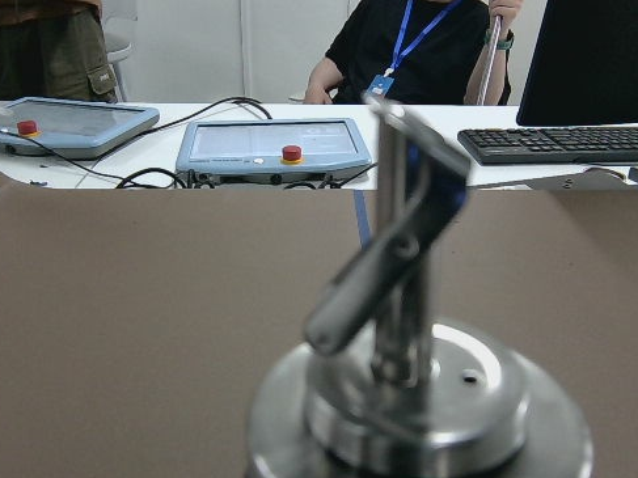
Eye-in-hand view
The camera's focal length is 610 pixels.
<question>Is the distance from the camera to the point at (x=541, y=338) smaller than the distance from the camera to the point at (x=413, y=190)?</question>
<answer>no</answer>
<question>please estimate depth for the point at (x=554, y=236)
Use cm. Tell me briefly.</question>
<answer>About 55.8 cm from the camera.</answer>
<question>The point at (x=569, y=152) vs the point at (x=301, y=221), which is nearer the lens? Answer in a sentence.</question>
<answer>The point at (x=301, y=221) is closer to the camera.</answer>
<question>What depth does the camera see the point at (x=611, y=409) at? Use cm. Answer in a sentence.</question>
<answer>It's 36.4 cm away.</answer>
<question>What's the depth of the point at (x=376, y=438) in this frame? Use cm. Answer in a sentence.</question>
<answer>That's 15.6 cm.</answer>
